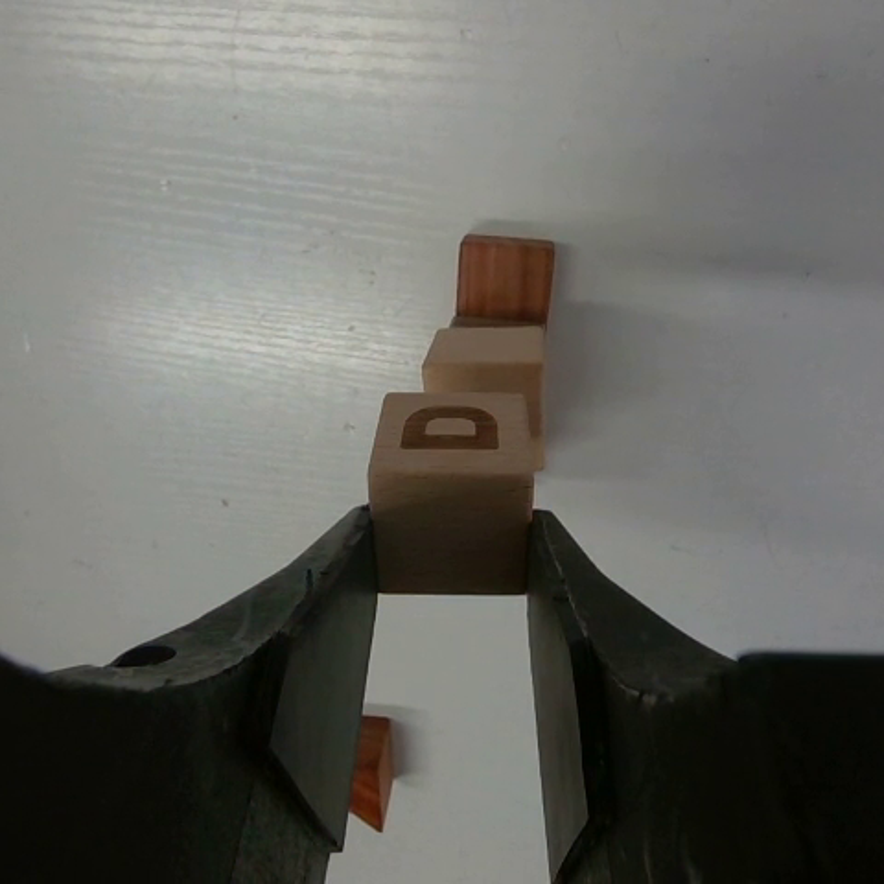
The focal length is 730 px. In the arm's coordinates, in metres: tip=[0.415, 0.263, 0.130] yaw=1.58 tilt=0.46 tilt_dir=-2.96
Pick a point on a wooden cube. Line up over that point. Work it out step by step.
Wooden cube: pixel (450, 488)
Spot straight below the gripper: (453, 528)
Error right in the picture ≈ 0.001 m
Error up in the picture ≈ 0.015 m
Picture right, in the arm's axes = (cos(yaw), sin(yaw)) = (cos(1.58), sin(1.58)) = (-0.009, 1.000)
Picture up, in the arm's axes = (-sin(yaw), cos(yaw)) = (-1.000, -0.009)
Move = error right × picture right + error up × picture up = 0.001 × (-0.009, 1.000) + 0.015 × (-1.000, -0.009) = (-0.015, 0.001) m
New position = tip + move = (0.415, 0.263) + (-0.015, 0.001) = (0.400, 0.264) m
Distance to move = √((-0.015)² + 0.001²) = 0.015 m
Lined up before moving (within 0.02 m)? 0.015 < 0.02, so yes
